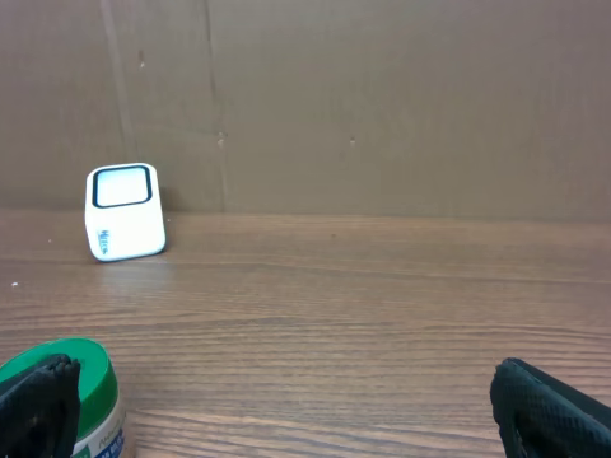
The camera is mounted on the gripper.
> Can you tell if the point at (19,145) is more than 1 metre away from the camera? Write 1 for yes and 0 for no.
0
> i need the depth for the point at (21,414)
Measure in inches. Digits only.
2.9
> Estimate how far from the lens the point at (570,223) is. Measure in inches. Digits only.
24.0
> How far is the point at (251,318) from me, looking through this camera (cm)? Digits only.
40.9
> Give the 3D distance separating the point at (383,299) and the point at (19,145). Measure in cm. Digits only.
60.3
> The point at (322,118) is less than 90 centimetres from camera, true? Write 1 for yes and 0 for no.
1
